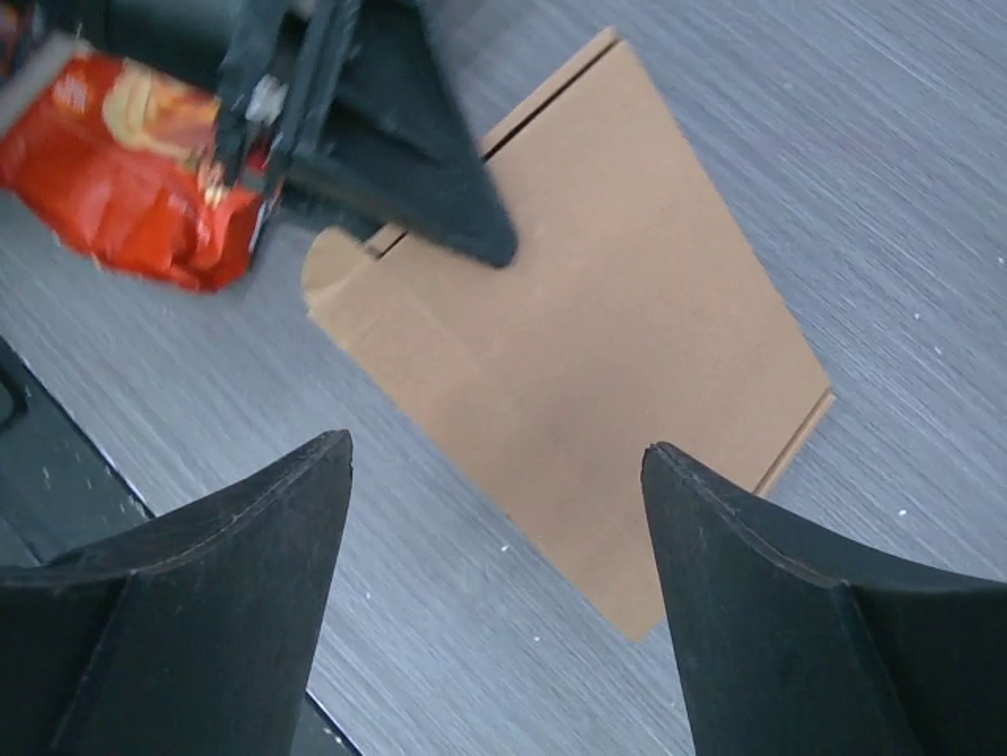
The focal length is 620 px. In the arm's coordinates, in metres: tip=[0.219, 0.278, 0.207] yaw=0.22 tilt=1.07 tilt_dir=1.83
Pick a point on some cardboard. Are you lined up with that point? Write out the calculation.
Cardboard: at (634, 329)
Going straight down, the gripper lands at: (515, 468)
Error right in the picture ≈ 0.047 m
Error up in the picture ≈ 0.055 m
Picture right, in the arm's axes = (cos(yaw), sin(yaw)) = (cos(0.22), sin(0.22)) = (0.976, 0.218)
Picture up, in the arm's axes = (-sin(yaw), cos(yaw)) = (-0.218, 0.976)
Move = error right · picture right + error up · picture up = 0.047 · (0.976, 0.218) + 0.055 · (-0.218, 0.976) = (0.034, 0.064) m
New position = tip + move = (0.219, 0.278) + (0.034, 0.064) = (0.253, 0.342) m
Distance to move = √(0.034² + 0.064²) = 0.072 m
Lined up (within 0.02 m)? 0.072 ≥ 0.02, so no
